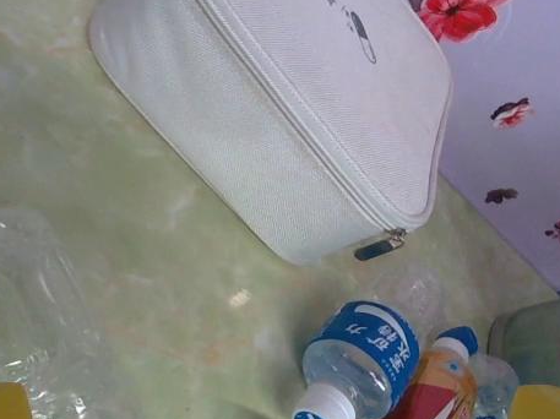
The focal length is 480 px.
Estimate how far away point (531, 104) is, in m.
0.536
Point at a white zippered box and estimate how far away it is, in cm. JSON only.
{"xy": [275, 54], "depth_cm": 24.9}
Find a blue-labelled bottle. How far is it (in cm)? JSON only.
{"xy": [362, 360], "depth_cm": 27.5}
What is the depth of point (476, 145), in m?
0.594
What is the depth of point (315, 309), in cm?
34.5
